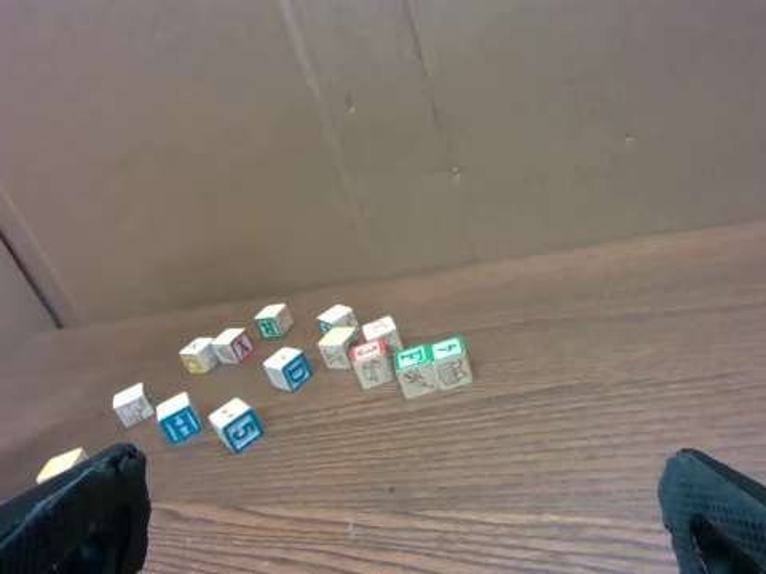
* **lateral correction for the pale cube near (374, 365):** left by 1.6 inches
* **camera depth of the blue-edged cube near (235, 423):** 17.3 inches
* **lateral correction for the blue-edged cube near (235, 423):** left
* **distance from camera to the pale cube near (374, 365):** 18.3 inches
